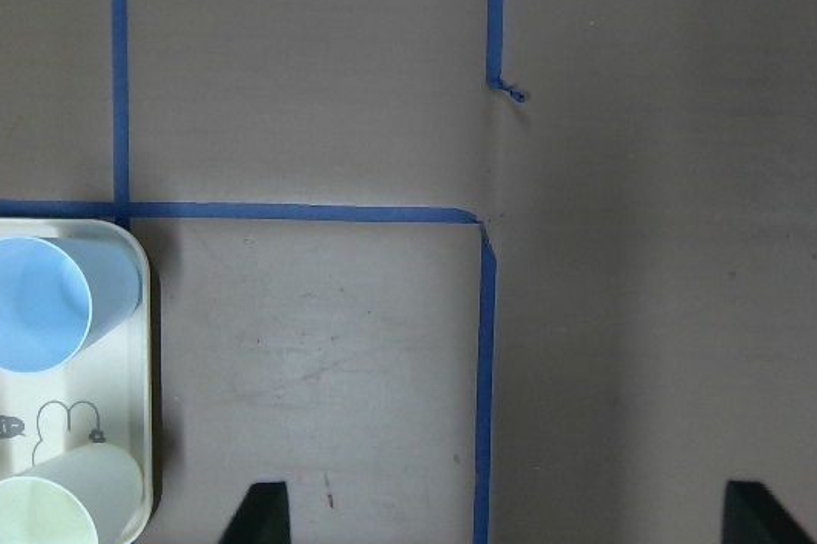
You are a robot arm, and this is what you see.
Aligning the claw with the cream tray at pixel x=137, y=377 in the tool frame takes 228 millimetres to the left and 69 millimetres down.
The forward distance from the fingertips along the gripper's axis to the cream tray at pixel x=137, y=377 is 305 millimetres.
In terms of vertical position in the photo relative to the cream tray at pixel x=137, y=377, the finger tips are further down.
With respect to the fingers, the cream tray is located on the left.
